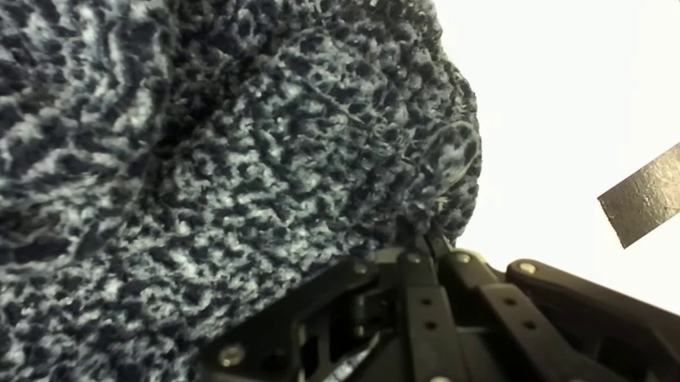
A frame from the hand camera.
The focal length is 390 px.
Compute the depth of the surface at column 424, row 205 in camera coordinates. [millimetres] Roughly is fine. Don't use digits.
one hundred sixty millimetres
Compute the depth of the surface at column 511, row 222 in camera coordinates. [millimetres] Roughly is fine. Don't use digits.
two hundred ninety-six millimetres
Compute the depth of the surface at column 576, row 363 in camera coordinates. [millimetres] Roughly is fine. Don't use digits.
seventy-three millimetres
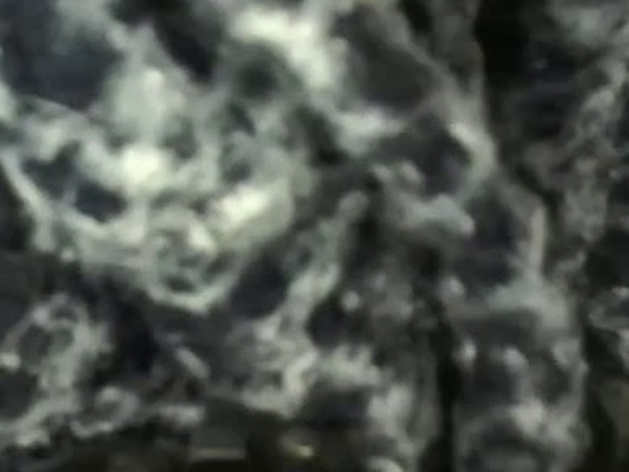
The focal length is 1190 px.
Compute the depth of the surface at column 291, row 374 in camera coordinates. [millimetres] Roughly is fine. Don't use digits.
one hundred thirty-two millimetres
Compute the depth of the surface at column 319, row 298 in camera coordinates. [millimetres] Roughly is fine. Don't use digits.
one hundred twenty-nine millimetres
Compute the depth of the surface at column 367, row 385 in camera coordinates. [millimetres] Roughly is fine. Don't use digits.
one hundred thirty-five millimetres
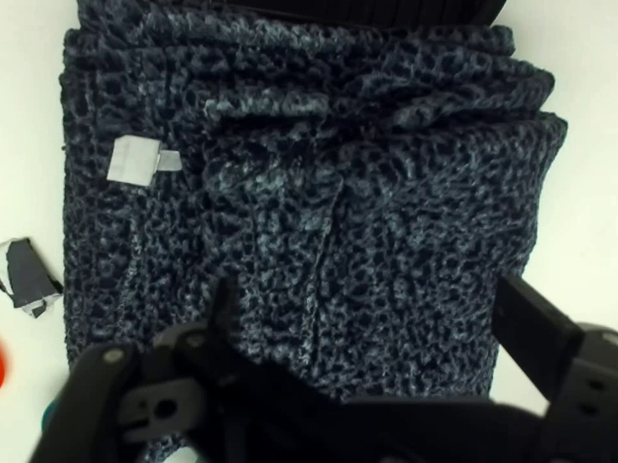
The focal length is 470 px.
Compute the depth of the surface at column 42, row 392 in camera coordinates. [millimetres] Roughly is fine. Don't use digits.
four hundred eighty-two millimetres
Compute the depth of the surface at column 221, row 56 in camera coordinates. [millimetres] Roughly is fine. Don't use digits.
three hundred eighteen millimetres
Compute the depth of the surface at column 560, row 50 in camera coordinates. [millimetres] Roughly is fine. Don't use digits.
three hundred ninety-five millimetres
